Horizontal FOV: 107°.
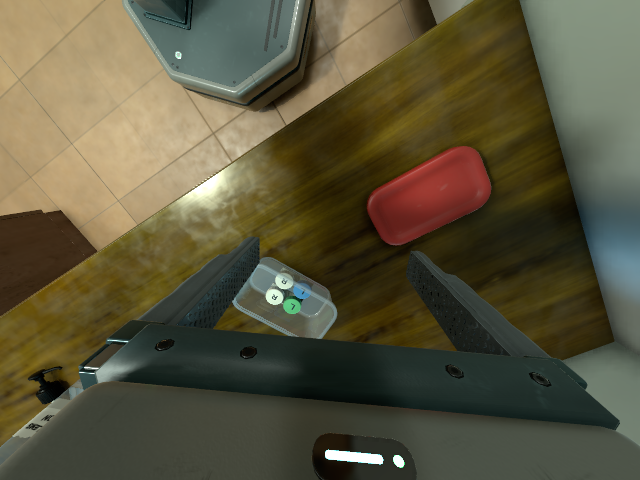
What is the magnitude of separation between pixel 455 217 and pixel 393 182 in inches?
4.26

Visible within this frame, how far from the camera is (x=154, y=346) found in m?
0.067

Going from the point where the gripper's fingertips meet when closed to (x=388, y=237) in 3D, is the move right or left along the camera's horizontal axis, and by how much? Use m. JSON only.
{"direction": "right", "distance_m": 0.096}

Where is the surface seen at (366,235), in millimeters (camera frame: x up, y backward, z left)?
(7, -394, -77)

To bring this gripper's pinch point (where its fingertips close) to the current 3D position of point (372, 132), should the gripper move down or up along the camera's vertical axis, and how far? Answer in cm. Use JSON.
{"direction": "up", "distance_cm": 17.1}

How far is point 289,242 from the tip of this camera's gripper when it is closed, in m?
0.206

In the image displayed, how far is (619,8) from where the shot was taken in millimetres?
222

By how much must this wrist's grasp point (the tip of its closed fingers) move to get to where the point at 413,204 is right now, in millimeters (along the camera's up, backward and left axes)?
(68, -152, -130)

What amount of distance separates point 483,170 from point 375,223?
0.163m

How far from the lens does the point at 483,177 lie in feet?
1.099

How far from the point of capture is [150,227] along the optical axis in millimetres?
405

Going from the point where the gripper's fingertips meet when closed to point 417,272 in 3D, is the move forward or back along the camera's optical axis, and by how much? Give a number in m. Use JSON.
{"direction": "back", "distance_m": 0.025}

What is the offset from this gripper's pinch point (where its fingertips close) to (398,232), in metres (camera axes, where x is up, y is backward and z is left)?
(0.026, -0.169, -0.112)

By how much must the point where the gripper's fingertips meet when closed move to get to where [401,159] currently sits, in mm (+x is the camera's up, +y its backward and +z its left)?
(135, -149, -110)

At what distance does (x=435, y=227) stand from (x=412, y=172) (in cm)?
9.2

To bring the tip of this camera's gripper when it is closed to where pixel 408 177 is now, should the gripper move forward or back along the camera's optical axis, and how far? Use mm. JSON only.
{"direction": "forward", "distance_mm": 136}

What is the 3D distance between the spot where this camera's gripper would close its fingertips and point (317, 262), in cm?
20.7

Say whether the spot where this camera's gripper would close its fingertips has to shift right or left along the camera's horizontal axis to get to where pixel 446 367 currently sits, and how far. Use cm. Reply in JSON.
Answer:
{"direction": "right", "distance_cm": 2.5}

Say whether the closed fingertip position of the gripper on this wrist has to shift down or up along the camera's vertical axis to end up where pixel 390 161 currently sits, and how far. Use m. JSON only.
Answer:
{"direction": "up", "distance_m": 0.133}

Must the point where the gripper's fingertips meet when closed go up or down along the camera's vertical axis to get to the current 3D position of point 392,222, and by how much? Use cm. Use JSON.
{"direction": "up", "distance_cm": 4.2}
